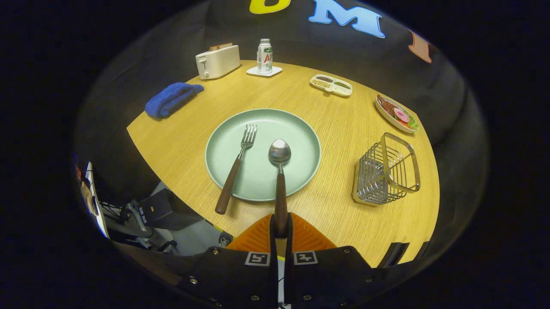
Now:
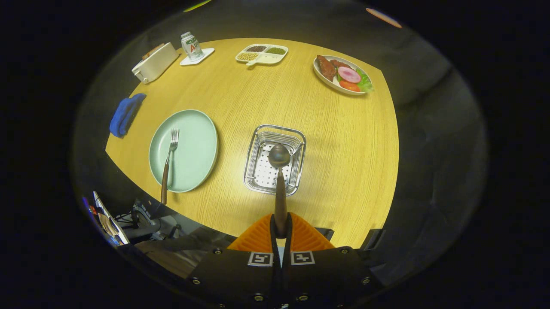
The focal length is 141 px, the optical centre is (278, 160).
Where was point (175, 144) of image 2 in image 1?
[250, 142]
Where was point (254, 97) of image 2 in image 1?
[338, 120]
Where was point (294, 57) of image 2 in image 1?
[358, 94]
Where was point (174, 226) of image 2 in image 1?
[168, 241]
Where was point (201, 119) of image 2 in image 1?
[291, 123]
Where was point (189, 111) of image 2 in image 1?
[274, 111]
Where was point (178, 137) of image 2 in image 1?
[255, 136]
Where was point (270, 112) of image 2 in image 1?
[356, 136]
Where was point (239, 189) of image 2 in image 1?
[333, 207]
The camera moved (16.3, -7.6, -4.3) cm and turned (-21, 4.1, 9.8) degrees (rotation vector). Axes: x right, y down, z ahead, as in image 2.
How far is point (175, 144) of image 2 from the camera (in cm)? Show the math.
Match in image 1: (250, 142)
Lens distortion: too large to triangulate
Depth by eye ≈ 27.6 cm
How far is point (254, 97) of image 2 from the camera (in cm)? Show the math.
Match in image 1: (338, 120)
Lens distortion: too large to triangulate
Depth by eye ≈ 31.3 cm
